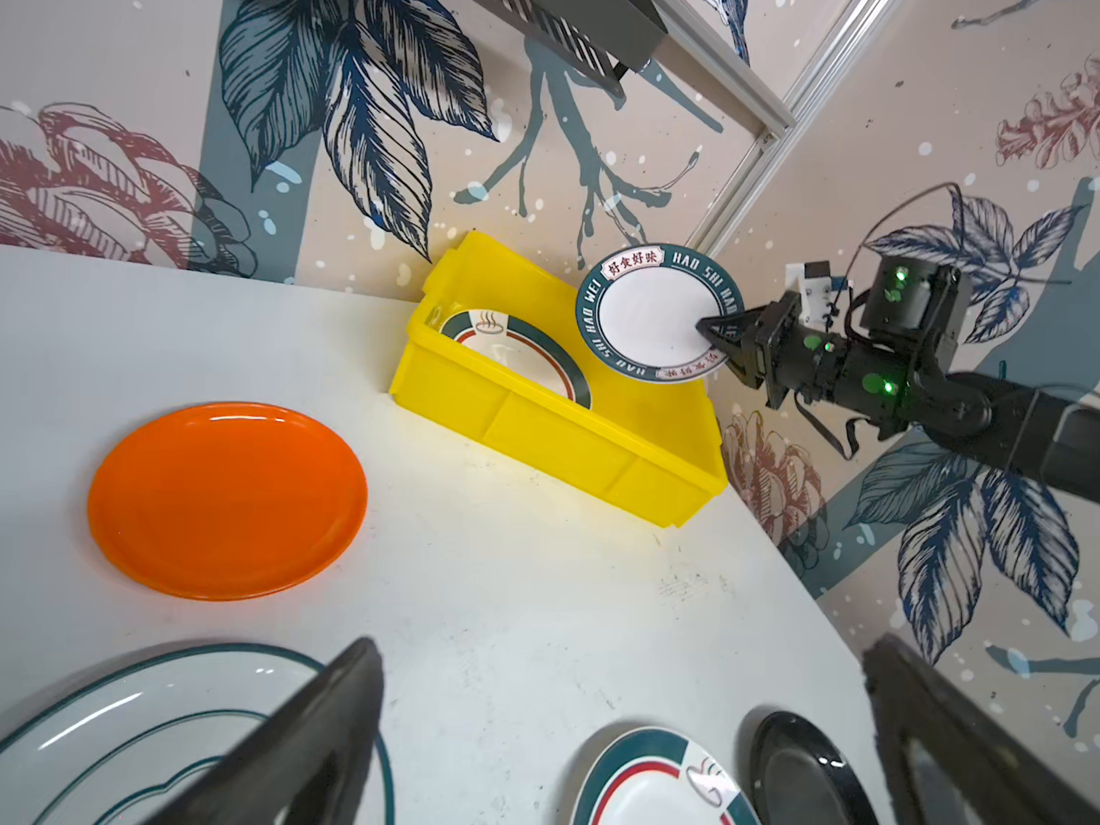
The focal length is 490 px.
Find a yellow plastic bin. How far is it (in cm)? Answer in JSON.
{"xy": [637, 452], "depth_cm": 51.7}
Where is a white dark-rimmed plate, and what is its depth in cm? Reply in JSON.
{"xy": [652, 288], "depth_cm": 54.8}
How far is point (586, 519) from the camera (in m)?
0.53
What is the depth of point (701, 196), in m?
0.80
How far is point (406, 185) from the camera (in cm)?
54.0
